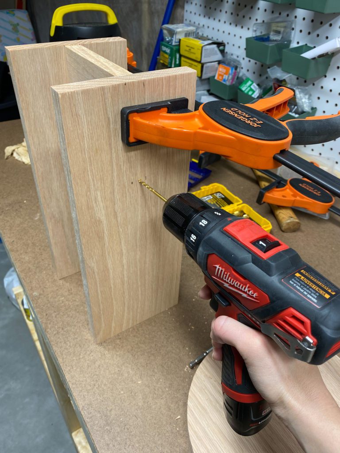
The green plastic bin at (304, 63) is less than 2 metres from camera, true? yes
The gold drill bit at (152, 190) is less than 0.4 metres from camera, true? no
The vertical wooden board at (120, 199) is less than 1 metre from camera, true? yes
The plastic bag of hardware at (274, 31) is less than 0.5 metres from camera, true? no
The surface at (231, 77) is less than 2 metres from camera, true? yes
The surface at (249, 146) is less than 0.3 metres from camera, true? no
